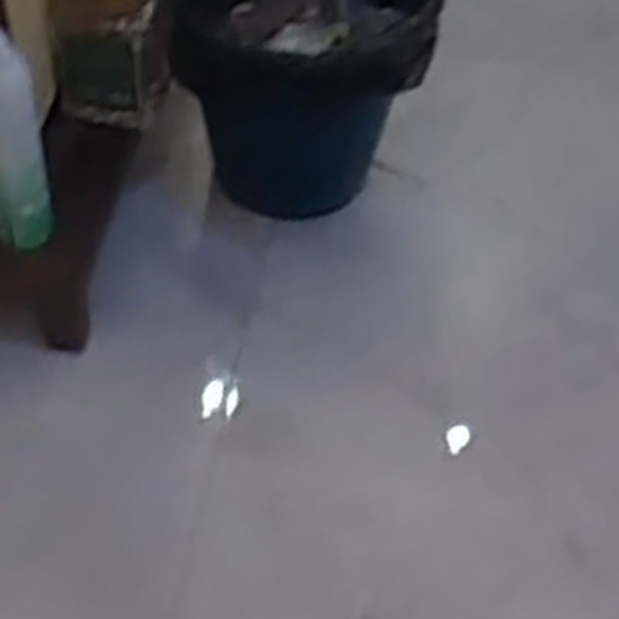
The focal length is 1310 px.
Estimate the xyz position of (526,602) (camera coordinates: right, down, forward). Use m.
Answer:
(0.193, 0.261, 1.164)

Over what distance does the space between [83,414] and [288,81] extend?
1.254ft

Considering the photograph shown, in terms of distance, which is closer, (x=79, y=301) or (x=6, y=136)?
(x=6, y=136)

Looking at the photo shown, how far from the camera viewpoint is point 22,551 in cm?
118.8

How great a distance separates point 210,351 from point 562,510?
15.47 inches

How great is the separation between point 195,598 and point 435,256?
1.632 ft

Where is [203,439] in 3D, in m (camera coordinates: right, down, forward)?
(-0.106, 0.129, 1.285)

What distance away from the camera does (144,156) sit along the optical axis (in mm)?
1441

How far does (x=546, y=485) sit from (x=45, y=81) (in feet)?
2.423

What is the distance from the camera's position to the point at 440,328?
1401 mm

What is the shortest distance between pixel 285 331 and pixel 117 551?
12.67 inches

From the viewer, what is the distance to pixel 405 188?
151.0 centimetres

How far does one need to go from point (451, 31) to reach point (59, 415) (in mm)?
696

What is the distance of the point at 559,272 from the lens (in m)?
1.443

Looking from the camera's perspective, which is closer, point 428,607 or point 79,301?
point 428,607

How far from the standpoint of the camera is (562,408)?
131.9cm

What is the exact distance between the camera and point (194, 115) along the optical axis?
143.5 centimetres

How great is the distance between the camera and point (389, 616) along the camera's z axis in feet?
3.787

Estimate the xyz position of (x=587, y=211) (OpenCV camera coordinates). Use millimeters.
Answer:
(310, -107, 1506)

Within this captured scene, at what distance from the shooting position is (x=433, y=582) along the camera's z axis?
118.2 centimetres
